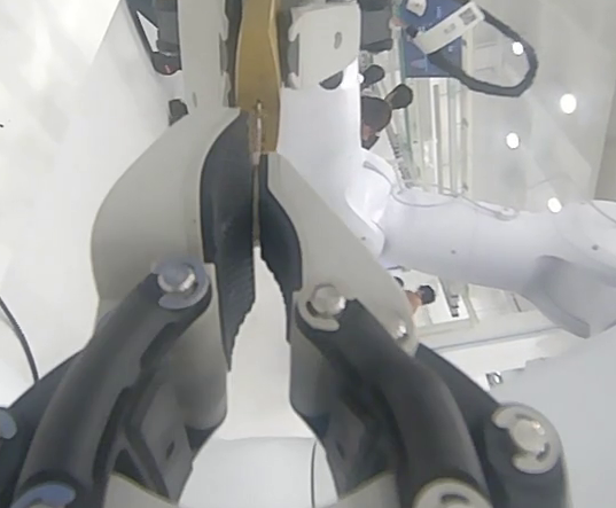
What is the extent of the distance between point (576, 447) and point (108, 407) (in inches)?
16.45

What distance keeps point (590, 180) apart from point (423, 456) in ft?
20.100

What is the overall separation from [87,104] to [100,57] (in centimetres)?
30.0

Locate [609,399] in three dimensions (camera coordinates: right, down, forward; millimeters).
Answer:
(219, 105, 427)

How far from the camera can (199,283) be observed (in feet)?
0.307

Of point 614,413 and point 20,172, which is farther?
point 614,413

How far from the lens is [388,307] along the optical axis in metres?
0.096

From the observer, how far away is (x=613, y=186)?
209.34 inches

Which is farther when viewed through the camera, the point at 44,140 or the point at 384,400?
the point at 44,140

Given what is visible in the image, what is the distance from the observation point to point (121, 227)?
0.340 ft

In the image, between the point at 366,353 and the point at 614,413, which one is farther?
the point at 614,413

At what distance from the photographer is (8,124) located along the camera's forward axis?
1.108 ft

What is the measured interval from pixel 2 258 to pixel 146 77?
2.532 m

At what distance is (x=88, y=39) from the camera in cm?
47.9

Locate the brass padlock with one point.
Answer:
(257, 45)

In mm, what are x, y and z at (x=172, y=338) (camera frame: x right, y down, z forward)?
(-22, 13, 90)

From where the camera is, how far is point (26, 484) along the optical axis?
69mm

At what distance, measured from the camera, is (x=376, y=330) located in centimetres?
9.0

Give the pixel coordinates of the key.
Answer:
(262, 127)
